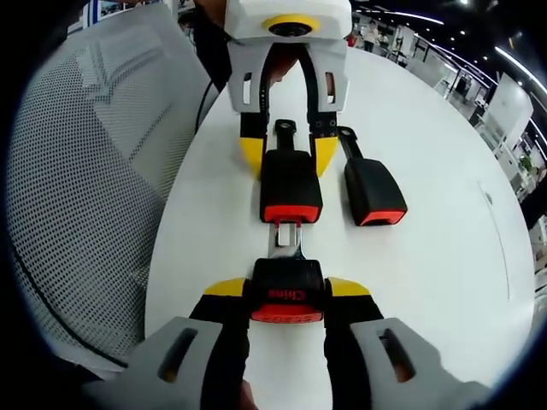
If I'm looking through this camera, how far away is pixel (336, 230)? 16.4 centimeters.
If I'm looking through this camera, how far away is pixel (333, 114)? 14.2 centimeters.
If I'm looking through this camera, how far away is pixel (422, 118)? 32.8 centimeters.
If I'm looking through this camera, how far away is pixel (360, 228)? 16.7 centimeters.
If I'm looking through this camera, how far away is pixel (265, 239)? 15.5 centimeters.
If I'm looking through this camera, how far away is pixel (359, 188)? 16.0 centimeters.
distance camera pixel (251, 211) 16.9 centimeters.
